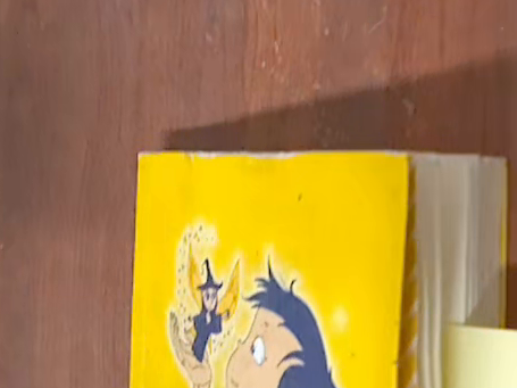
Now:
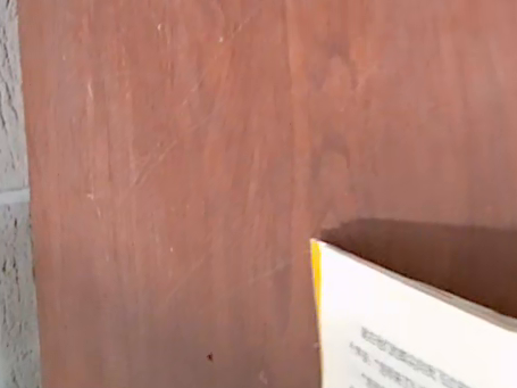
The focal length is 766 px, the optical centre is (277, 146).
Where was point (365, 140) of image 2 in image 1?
[41, 69]
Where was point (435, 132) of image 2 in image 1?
[82, 53]
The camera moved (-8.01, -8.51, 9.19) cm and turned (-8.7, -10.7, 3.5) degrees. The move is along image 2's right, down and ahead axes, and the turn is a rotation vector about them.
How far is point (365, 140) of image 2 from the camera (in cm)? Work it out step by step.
Match in image 1: (41, 69)
Lens distortion: small, but non-square pixels can throw off triangulation
Estimated depth ≈ 28.6 cm
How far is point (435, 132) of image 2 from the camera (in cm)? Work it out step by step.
Match in image 1: (82, 53)
Lens distortion: small, but non-square pixels can throw off triangulation
Estimated depth ≈ 25.8 cm
